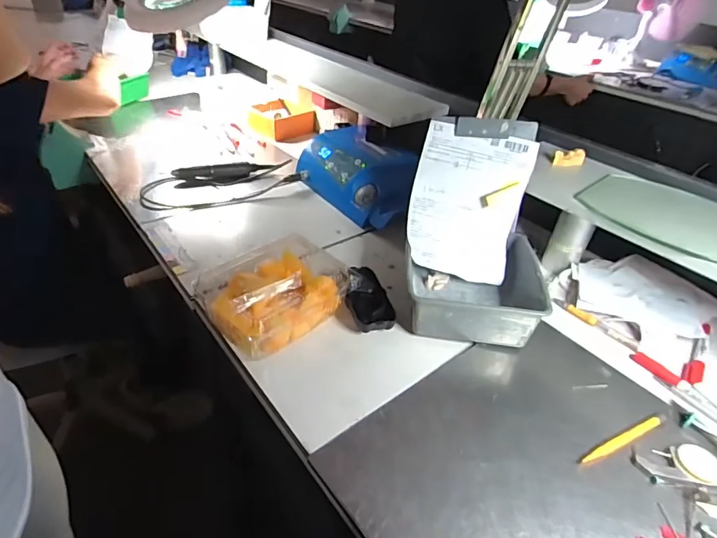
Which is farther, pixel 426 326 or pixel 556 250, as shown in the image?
pixel 556 250

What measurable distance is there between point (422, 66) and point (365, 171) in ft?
3.888

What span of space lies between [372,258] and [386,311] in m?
0.151

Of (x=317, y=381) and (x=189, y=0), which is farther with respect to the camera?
(x=189, y=0)

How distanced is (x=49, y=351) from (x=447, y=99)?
962 millimetres

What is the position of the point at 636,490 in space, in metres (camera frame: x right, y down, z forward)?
(0.248, 0.200, 0.431)

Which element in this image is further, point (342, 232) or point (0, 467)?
point (342, 232)

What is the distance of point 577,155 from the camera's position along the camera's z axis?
0.682m

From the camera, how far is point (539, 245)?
74.1 centimetres

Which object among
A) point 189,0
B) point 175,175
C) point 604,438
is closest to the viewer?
point 604,438

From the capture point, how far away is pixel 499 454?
1.460 ft

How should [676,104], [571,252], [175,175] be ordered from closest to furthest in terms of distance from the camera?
[571,252]
[175,175]
[676,104]

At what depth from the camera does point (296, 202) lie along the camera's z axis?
2.560 feet

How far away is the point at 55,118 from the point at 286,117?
1.568 feet

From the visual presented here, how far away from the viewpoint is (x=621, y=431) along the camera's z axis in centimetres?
47.8

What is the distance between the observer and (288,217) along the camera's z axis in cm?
75.8

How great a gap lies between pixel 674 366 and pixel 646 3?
1.731m

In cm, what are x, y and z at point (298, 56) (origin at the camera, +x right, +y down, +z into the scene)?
(-16.4, -57.4, 120.7)

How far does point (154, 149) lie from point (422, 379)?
0.774 metres

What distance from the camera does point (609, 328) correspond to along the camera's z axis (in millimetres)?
603

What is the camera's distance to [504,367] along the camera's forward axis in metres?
0.541

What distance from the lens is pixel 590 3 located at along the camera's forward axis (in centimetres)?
172.2

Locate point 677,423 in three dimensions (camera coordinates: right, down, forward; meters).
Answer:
(0.329, 0.160, 0.501)
